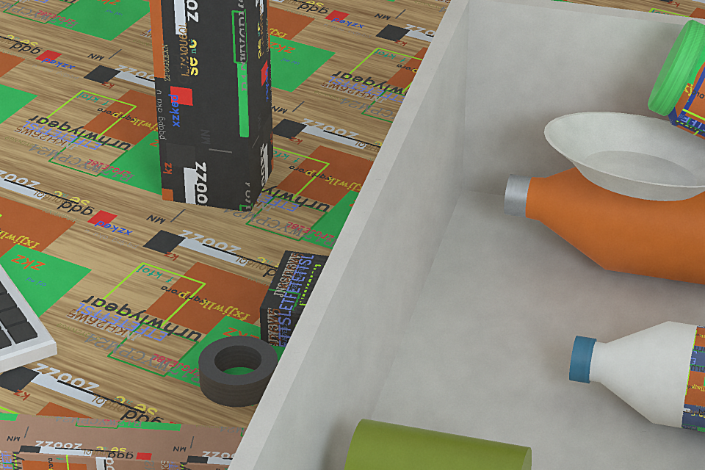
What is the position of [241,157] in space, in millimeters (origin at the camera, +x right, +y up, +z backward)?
(-83, 58, -1461)

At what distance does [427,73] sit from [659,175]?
176mm

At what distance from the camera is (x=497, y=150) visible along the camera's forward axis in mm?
1481

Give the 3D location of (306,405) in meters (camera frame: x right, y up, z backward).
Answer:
(-0.026, -0.096, -1.093)

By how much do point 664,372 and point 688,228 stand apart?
15.3 cm

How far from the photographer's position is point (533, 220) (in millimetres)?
1475

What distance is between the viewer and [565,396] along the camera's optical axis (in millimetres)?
1303

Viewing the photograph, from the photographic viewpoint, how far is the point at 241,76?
1.421m

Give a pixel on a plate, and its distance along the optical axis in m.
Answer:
[631,153], 1.376 m

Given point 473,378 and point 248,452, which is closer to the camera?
point 248,452

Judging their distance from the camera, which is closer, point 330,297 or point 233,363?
point 330,297

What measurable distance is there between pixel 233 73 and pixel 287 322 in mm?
201

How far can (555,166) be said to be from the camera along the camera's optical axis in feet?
4.842

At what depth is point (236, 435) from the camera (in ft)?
3.958

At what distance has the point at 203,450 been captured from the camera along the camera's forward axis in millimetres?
1195

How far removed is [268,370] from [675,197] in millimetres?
297

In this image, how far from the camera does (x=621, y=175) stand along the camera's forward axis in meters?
1.331
